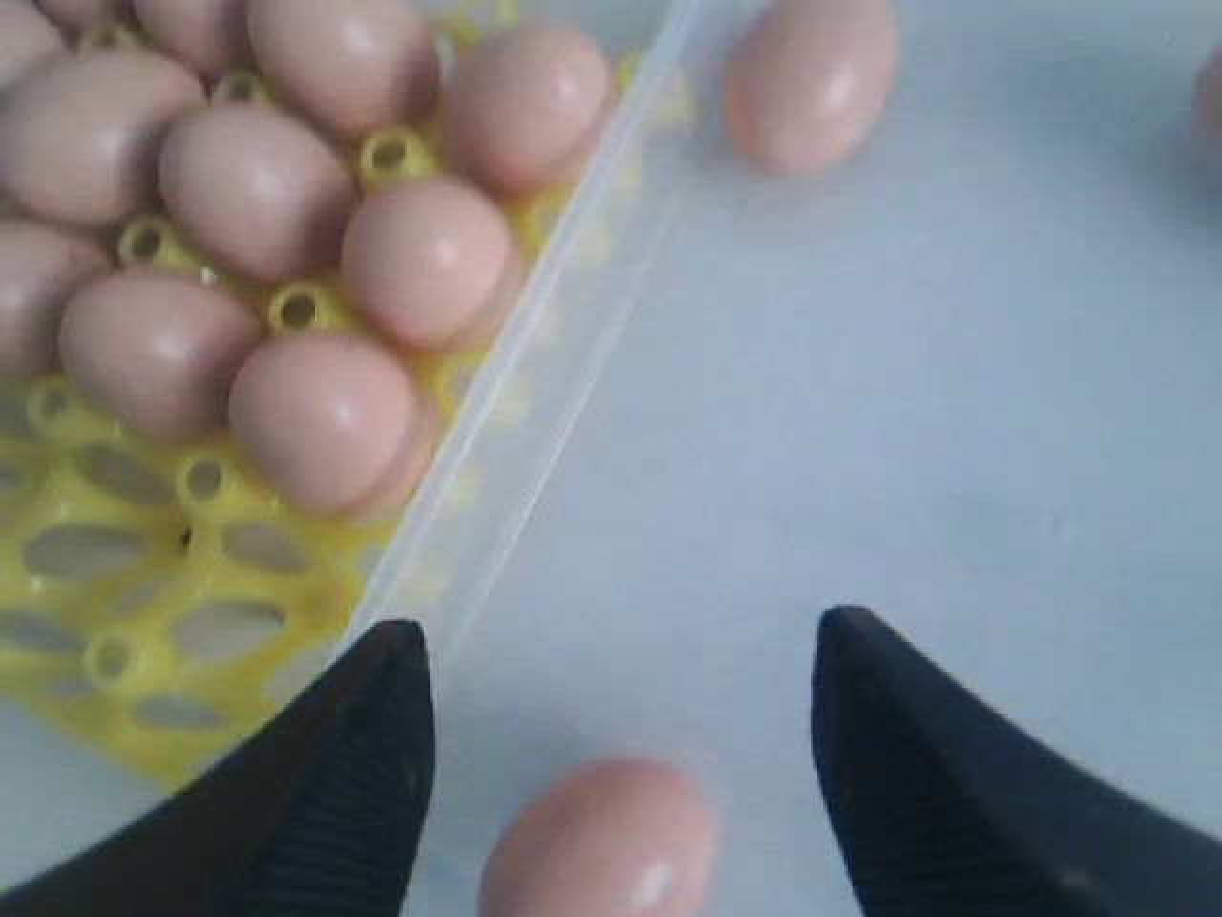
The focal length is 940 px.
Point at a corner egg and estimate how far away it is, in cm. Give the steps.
Position in the image: (83, 125)
Edges: (45, 217), (130, 48)
Apparent size = sqrt((130 - 45)^2 + (217 - 48)^2) = 189 px
Real size: about 4.7 cm
Depth = focal length * real size / apparent size = 940 * 4.7 / 189 = 23.4 cm
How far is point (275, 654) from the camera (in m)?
0.240
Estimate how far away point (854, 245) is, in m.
0.263
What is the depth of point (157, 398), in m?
0.215
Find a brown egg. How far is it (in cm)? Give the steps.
Position in the image: (621, 839)
Edges: (501, 838), (718, 838)
Apparent size = 718 - 501 = 217 px
Real size: about 4.8 cm
Depth = focal length * real size / apparent size = 940 * 4.8 / 217 = 20.8 cm
